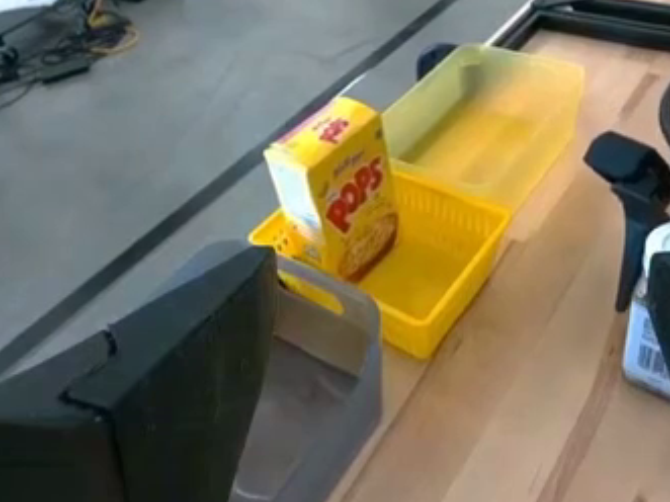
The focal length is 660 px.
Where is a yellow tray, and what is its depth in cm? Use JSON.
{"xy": [482, 122], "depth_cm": 63.0}
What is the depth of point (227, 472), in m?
0.09
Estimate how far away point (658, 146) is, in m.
0.57
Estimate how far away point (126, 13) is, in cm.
310.0
